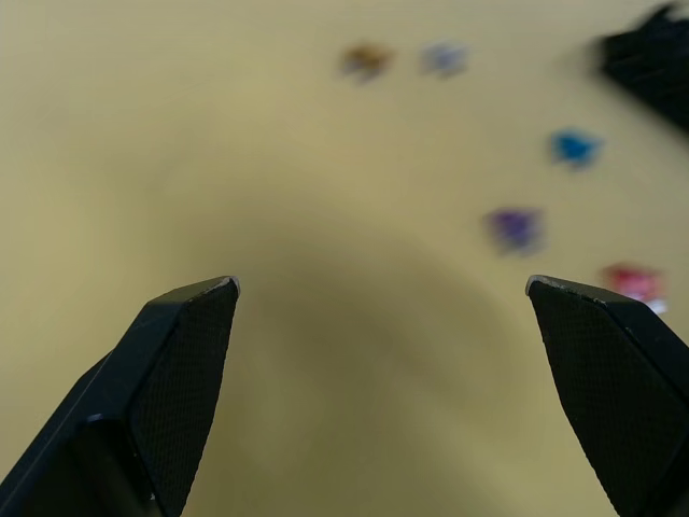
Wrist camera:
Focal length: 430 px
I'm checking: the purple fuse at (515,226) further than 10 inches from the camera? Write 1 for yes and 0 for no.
0
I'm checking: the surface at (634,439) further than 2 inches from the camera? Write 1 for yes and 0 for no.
1
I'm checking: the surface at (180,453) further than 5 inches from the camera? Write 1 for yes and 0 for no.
0
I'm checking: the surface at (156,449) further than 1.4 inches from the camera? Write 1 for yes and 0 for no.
1
